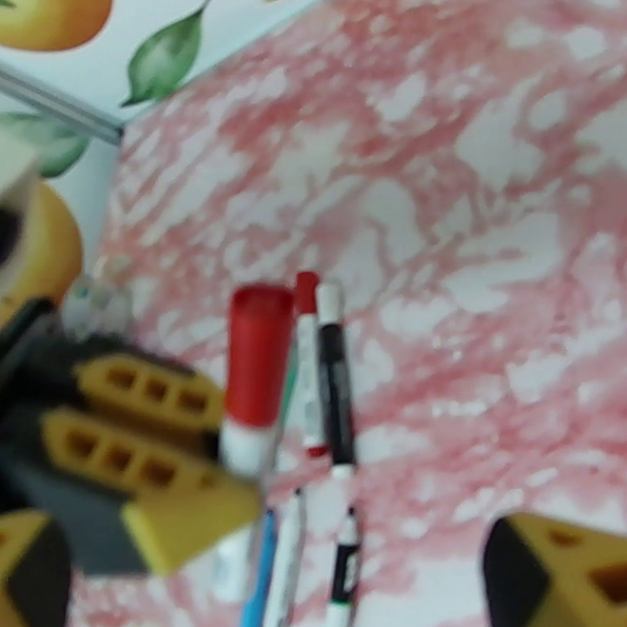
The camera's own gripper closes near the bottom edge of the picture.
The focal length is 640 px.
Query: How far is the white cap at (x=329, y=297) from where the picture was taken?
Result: approx. 46.9cm
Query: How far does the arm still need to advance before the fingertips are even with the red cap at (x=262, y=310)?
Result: approx. 6.8cm
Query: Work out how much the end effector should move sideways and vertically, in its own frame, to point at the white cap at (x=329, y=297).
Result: right: 3.6cm, down: 16.3cm
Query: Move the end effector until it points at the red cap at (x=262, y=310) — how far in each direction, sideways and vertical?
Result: left: 0.6cm, up: 0.3cm
